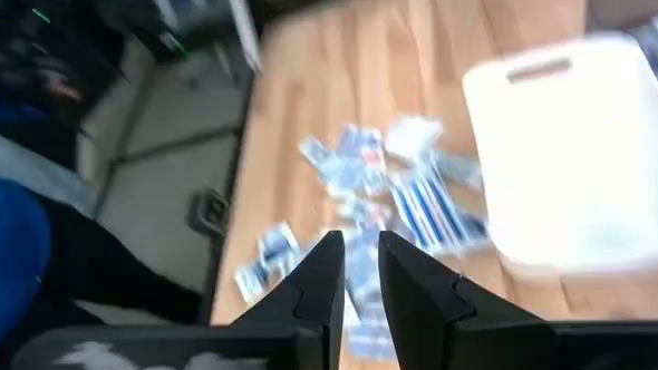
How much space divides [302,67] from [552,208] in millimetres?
433

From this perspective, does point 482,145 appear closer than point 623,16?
Yes

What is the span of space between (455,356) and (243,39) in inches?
27.65

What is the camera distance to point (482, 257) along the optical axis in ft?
1.108

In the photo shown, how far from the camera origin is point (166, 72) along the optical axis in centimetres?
273.9

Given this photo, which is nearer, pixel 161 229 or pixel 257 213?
pixel 257 213

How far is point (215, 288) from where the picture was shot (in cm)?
44.7

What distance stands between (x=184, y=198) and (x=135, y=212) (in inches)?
14.23

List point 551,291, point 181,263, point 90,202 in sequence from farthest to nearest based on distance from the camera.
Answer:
point 90,202 → point 181,263 → point 551,291

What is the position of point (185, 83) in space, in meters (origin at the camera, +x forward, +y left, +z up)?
(2.550, 1.007, 0.717)

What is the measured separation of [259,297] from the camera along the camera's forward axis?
16.18 inches

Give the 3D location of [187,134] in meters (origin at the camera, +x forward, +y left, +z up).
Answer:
(2.244, 0.872, 0.314)

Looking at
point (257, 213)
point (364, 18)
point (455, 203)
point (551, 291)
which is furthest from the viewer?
point (364, 18)

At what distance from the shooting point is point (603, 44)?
12.13 inches

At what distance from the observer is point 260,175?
1.701ft

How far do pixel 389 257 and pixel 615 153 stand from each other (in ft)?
1.155

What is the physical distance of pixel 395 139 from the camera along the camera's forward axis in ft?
1.470

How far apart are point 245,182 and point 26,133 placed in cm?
247.4

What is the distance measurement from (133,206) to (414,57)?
81.48 inches

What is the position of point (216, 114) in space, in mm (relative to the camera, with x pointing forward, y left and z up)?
(2217, 684, 432)

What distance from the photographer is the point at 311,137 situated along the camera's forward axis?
1.690 feet

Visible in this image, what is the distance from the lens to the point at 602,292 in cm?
28.9

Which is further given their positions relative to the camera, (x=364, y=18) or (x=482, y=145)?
(x=364, y=18)
